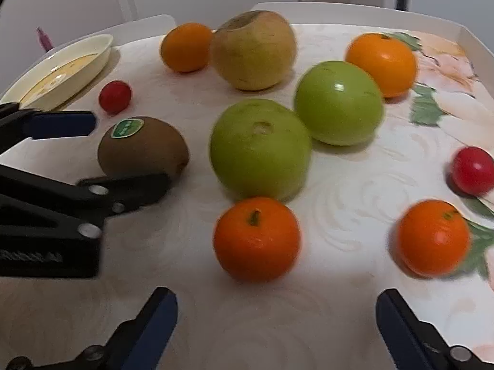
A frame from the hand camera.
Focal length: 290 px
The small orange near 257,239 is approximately 3.7 cm in width.
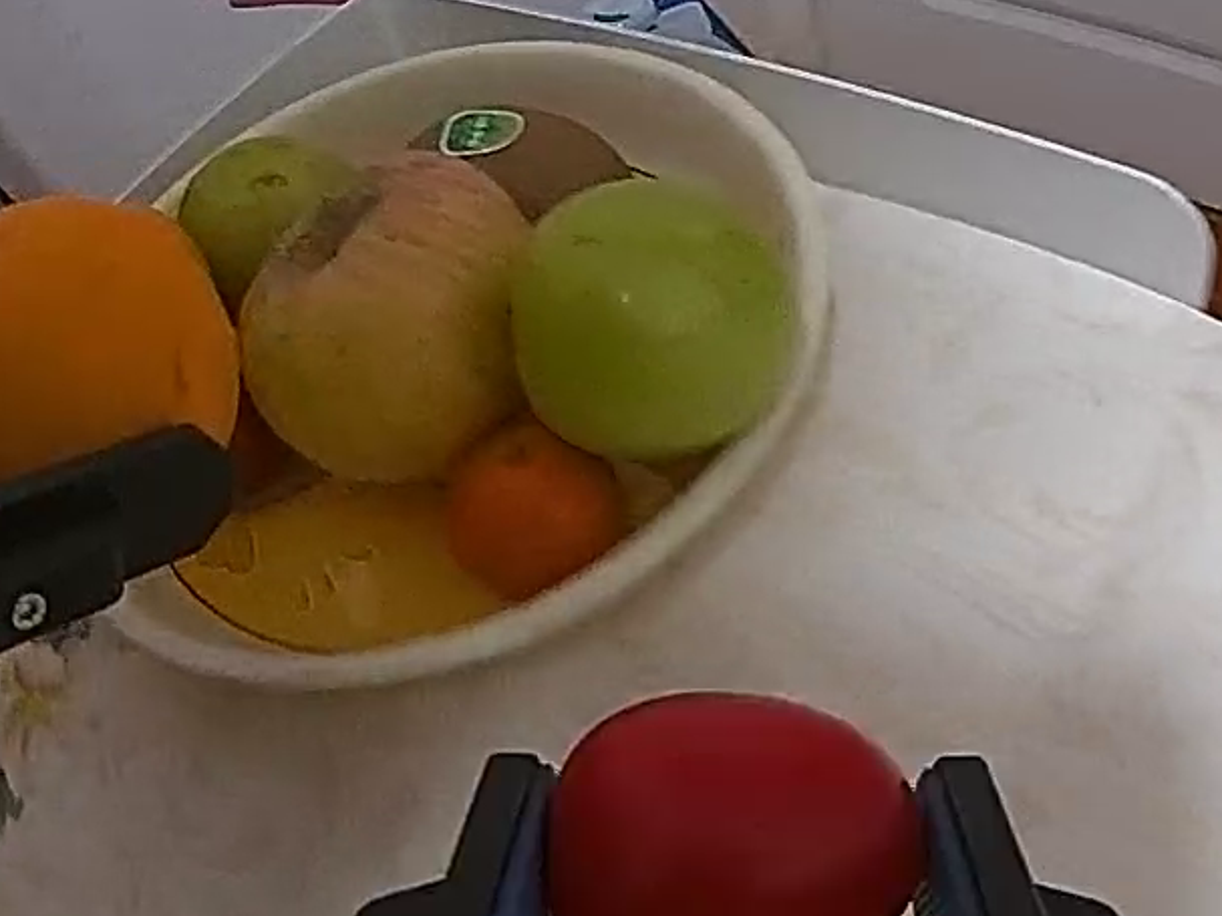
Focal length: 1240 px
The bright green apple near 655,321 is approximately 5.3 cm in width.
